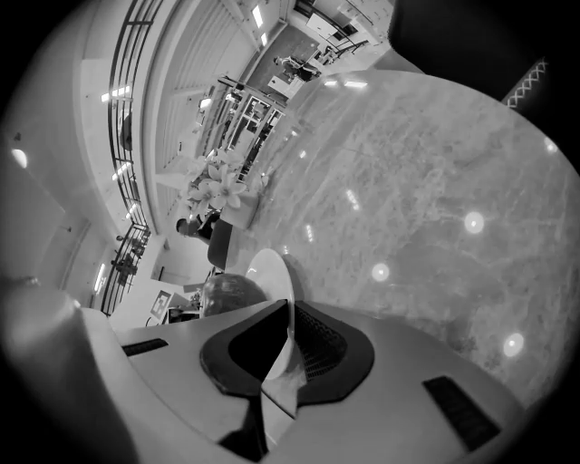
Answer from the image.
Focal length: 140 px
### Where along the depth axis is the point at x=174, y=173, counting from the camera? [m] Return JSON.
{"estimate_m": 2.09}

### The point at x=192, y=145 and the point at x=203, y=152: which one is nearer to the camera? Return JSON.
{"estimate": "point at x=192, y=145"}

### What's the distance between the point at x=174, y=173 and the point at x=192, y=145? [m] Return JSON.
{"estimate_m": 0.83}

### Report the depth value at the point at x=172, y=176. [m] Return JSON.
{"estimate_m": 2.09}

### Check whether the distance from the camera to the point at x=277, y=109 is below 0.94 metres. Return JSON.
{"estimate": false}

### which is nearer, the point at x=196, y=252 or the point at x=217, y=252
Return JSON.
{"estimate": "point at x=217, y=252"}

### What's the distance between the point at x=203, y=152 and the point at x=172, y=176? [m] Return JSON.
{"estimate_m": 0.78}

